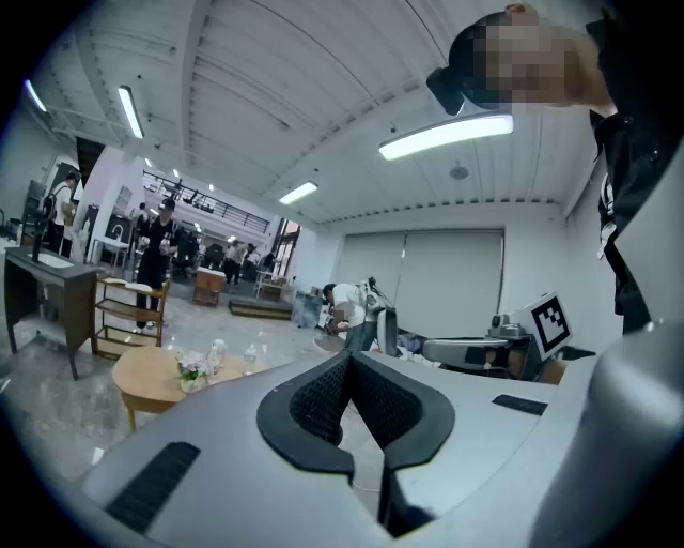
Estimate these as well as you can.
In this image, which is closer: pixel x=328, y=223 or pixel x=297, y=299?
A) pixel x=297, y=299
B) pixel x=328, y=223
A) pixel x=297, y=299

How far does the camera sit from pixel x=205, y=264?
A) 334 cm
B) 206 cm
A) 334 cm

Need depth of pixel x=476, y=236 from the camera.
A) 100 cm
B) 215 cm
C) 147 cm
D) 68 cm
B) 215 cm

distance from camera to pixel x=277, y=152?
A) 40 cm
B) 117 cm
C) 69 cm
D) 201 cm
D) 201 cm

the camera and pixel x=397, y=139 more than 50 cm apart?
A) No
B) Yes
B) Yes

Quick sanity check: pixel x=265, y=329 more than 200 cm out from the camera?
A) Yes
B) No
A) Yes

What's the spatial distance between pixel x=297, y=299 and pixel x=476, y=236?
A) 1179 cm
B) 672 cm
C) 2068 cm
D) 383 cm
D) 383 cm

